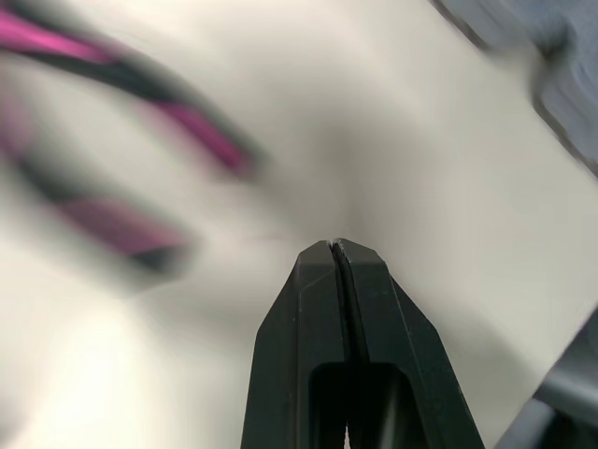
farther of the blurred pliers located at (201,135) and point (354,344)	blurred pliers located at (201,135)
farther of point (357,249) and point (275,16)	point (275,16)
farther of point (474,335) and point (302,311)	point (474,335)
camera range to point (118,198) (cm)	11
point (551,393) depth from viewpoint (cm)	13
distance from point (474,335) to the blurred pliers located at (201,135) (cm)	12
